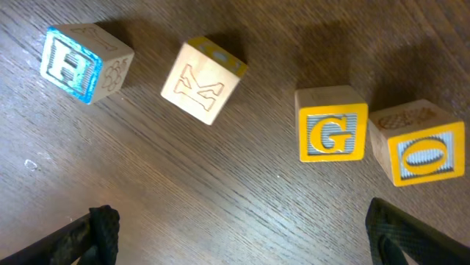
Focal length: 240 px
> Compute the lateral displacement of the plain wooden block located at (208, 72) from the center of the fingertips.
12 millimetres left, more or less.
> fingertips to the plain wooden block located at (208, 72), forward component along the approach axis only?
Roughly 42 millimetres.
